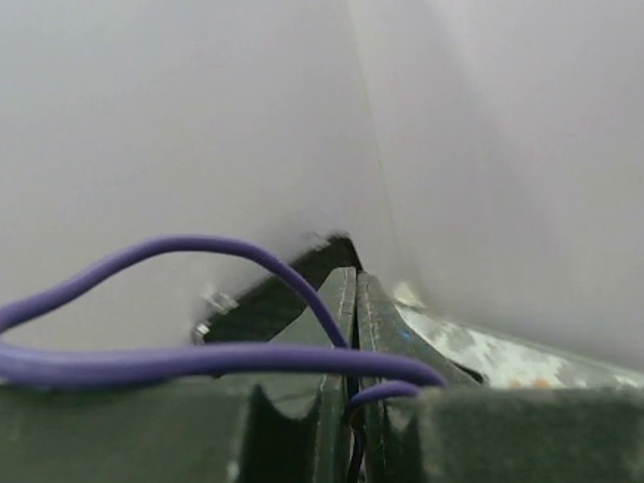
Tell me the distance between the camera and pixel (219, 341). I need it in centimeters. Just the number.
83.1
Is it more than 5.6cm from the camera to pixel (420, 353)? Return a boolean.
True
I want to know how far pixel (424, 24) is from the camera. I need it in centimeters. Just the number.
85.8
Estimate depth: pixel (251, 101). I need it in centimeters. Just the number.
83.3
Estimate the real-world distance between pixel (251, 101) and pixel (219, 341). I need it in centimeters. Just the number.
34.4
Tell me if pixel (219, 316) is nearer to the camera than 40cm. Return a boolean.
False
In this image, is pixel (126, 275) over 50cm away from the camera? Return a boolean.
True
